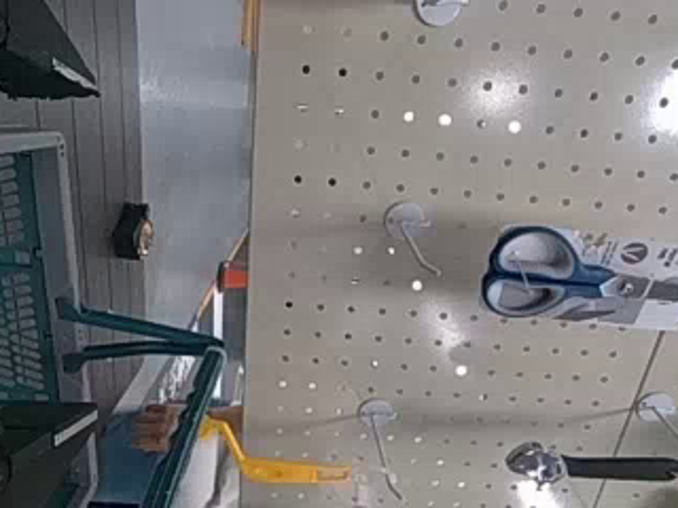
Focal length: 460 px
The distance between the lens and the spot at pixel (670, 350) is 18.1 inches.
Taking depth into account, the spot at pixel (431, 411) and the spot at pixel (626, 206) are 10.3 inches apart.
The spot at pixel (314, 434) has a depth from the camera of 18.6 inches.
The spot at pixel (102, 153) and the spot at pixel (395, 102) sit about 20.6 inches from each other.
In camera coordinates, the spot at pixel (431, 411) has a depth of 18.5 inches.
